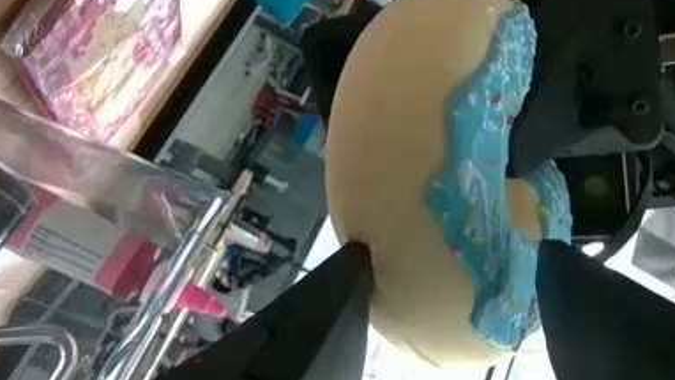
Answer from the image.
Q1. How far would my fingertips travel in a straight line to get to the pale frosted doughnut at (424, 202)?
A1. about 16 millimeters

